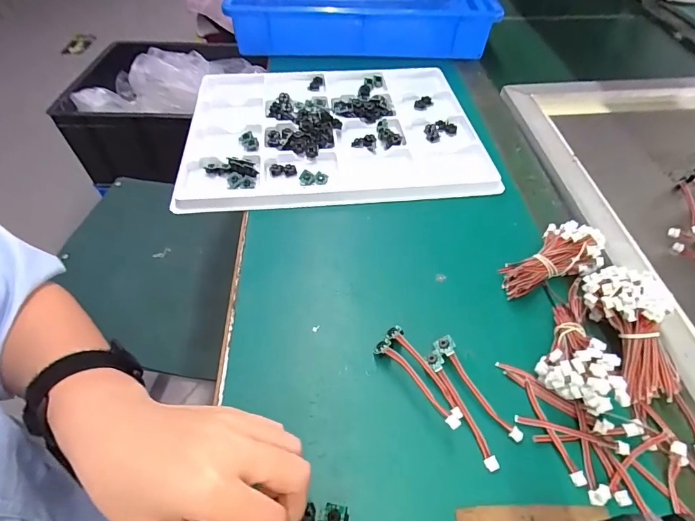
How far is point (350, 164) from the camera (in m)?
0.516
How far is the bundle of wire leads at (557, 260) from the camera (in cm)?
36.9
